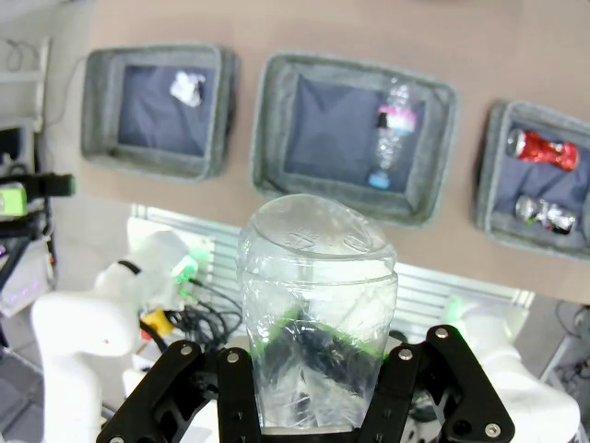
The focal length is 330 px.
The range from the camera to the spot at pixel (x=494, y=139) is 17.0 inches.
A string stretched from the spot at pixel (x=114, y=37) to the spot at pixel (x=147, y=16) would measure 3.4 inches.
The spot at pixel (x=49, y=208) and the spot at pixel (x=257, y=36) differ in depth, and the closer of them is the spot at pixel (x=257, y=36).
Looking through the camera, the spot at pixel (x=196, y=244) is about 31.6 inches away.
The camera depth at the spot at pixel (x=340, y=143) is 20.8 inches.
